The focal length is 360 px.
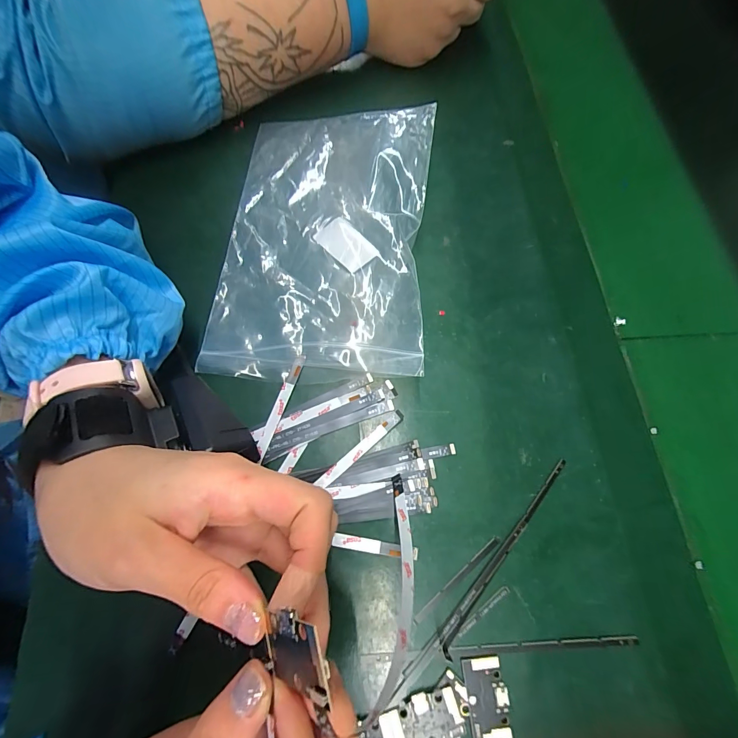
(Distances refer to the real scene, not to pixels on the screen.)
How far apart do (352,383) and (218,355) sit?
3.81 inches

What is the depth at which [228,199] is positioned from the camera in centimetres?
31.0

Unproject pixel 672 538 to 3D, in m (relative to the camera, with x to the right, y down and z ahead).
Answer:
(0.185, 0.103, 0.218)

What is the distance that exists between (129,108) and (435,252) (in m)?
0.27

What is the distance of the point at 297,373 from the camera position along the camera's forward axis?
0.25 metres

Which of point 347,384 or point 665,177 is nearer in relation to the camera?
point 347,384

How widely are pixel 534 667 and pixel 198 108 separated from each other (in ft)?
1.53

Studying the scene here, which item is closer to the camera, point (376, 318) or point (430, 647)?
point (430, 647)

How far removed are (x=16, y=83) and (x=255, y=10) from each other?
185 mm

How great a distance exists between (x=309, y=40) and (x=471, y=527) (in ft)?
1.36

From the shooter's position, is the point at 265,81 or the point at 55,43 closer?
the point at 55,43

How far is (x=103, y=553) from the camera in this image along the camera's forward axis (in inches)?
5.10

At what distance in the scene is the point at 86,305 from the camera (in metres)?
0.18

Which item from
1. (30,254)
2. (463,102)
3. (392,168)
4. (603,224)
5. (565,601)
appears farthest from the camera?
(463,102)

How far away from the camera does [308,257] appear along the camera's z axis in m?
0.28

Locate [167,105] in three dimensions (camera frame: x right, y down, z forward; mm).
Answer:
(-166, -217, 295)

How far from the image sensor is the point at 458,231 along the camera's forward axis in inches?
11.41

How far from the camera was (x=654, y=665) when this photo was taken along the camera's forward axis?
200 millimetres

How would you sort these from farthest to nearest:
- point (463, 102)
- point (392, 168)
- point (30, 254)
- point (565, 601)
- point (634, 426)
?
point (463, 102)
point (392, 168)
point (634, 426)
point (565, 601)
point (30, 254)

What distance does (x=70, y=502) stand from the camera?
0.445 feet

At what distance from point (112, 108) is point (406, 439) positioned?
343 millimetres

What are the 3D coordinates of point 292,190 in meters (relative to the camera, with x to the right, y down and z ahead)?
(-0.066, -0.154, 0.308)

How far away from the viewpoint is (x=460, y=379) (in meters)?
0.25
